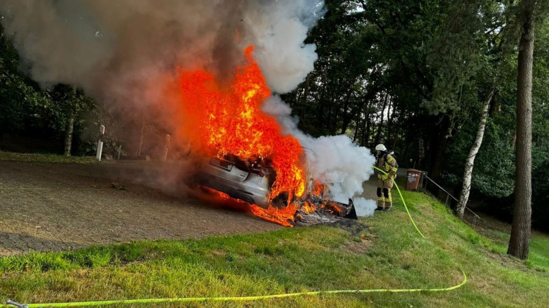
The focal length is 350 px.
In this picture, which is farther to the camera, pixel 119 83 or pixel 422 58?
pixel 422 58

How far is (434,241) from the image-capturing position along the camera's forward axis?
31.5 feet

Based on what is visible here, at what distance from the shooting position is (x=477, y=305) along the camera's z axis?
534 centimetres

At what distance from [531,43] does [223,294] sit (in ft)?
38.5

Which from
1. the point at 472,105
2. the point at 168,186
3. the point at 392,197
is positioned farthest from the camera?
the point at 472,105

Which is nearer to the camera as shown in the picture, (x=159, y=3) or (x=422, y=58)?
(x=159, y=3)

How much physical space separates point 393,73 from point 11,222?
782 inches

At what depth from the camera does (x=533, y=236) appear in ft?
65.4

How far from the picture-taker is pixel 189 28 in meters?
8.28

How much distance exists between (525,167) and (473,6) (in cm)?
546

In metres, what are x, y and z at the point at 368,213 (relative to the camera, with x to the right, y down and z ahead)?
(2.81, 1.78, 10.30)

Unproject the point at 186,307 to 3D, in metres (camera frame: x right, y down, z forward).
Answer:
(-0.78, 1.35, 3.05)

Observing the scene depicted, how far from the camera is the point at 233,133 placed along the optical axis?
7.98 meters

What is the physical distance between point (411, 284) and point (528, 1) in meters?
9.48

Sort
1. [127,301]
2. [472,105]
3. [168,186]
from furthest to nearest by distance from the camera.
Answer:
[472,105]
[168,186]
[127,301]

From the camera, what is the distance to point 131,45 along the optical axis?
853cm

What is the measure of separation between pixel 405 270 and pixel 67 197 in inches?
240

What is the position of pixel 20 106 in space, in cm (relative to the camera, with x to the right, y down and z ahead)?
(-1085, -203, 1481)

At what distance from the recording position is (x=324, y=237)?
261 inches

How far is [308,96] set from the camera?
32.9 m

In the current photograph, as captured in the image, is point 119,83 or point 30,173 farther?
point 119,83

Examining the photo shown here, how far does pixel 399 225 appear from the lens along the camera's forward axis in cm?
938

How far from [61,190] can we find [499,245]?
15.7m
